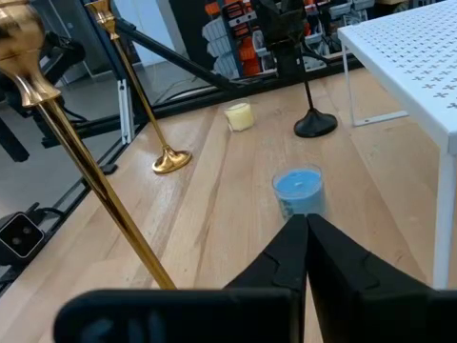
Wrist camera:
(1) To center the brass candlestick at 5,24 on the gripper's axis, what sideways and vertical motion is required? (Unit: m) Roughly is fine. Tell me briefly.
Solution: You'd move 0.12 m left and 0.07 m up.
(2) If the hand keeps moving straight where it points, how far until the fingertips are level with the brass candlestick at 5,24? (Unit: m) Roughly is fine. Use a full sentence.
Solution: Along where the gripper points, the separation between its tips and the brass candlestick at 5,24 is 0.04 m.
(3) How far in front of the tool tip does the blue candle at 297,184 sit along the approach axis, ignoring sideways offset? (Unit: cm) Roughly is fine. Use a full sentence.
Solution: In the gripper's forward direction, the gap from the tips to the blue candle at 297,184 measures 19 cm.
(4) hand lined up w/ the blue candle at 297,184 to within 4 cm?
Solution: no
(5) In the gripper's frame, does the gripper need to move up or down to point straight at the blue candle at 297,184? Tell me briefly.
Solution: It's down in the gripper's frame.
